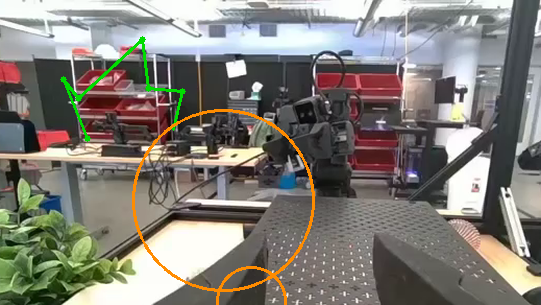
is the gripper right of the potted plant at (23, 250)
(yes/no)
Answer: yes
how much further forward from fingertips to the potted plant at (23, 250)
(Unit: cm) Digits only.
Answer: 17.2
